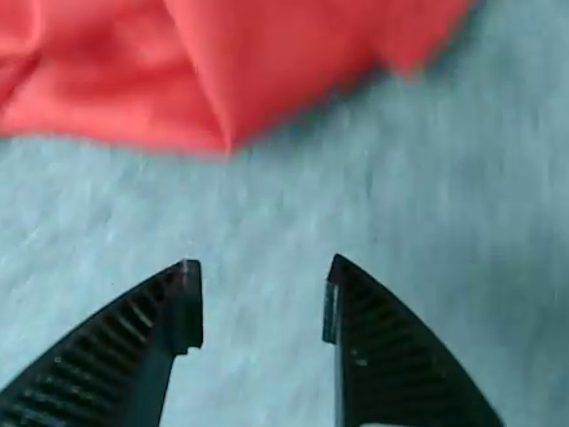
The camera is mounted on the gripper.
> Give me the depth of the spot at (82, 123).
7.4 inches.
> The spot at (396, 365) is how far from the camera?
Close to 3.8 inches.
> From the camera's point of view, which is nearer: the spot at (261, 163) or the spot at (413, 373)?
The closer one is the spot at (413, 373).
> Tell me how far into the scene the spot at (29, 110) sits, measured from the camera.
It's roughly 7.6 inches from the lens.
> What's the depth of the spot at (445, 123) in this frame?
The camera is 7.6 inches from the spot at (445, 123).
